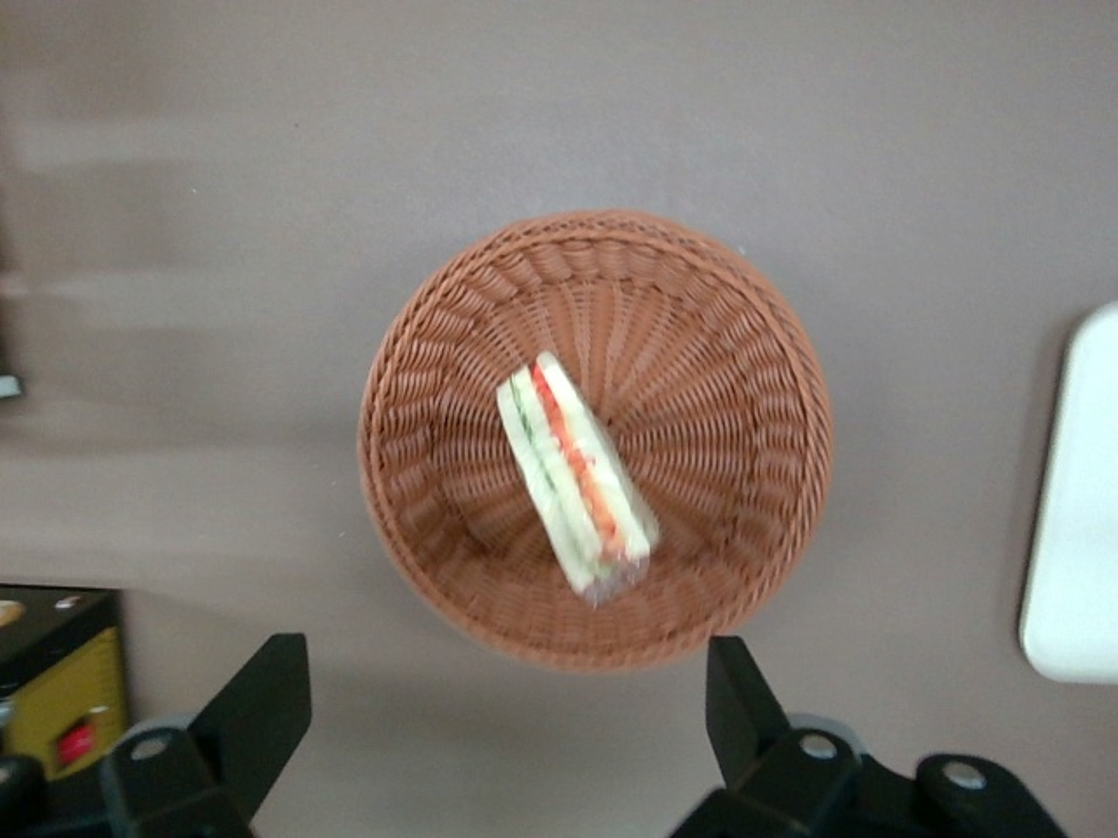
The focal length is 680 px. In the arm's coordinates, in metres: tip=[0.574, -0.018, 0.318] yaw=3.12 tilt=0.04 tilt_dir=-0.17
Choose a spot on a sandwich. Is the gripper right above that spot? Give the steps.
Sandwich: pixel (573, 475)
Spot straight below the gripper: (554, 453)
Offset right in the picture ~ 0.011 m
Offset up in the picture ~ -0.011 m
Picture right, in the arm's axes = (cos(yaw), sin(yaw)) = (cos(3.12), sin(3.12)) = (-1.000, 0.022)
Picture up, in the arm's axes = (-sin(yaw), cos(yaw)) = (-0.022, -1.000)
Move = offset right * picture right + offset up * picture up = 0.011 * (-1.000, 0.022) + (-0.011) * (-0.022, -1.000) = (-0.011, 0.011) m
New position = tip + move = (0.574, -0.018) + (-0.011, 0.011) = (0.563, -0.007) m
Distance to move = sqrt((-0.011)**2 + 0.011**2) = 0.016 m
Lined up (within 0.02 m)? 0.016 < 0.02, so yes
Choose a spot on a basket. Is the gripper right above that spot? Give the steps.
Basket: pixel (734, 334)
Spot straight below the gripper: (554, 453)
Offset right in the picture ~ 0.114 m
Offset up in the picture ~ 0.066 m
Picture right, in the arm's axes = (cos(yaw), sin(yaw)) = (cos(3.12), sin(3.12)) = (-1.000, 0.022)
Picture up, in the arm's axes = (-sin(yaw), cos(yaw)) = (-0.022, -1.000)
Move = offset right * picture right + offset up * picture up = 0.114 * (-1.000, 0.022) + 0.066 * (-0.022, -1.000) = (-0.115, -0.063) m
New position = tip + move = (0.574, -0.018) + (-0.115, -0.063) = (0.459, -0.081) m
Distance to move = sqrt((-0.115)**2 + (-0.063)**2) = 0.131 m
Lined up (within 0.02 m)? 0.131 >= 0.02, so no
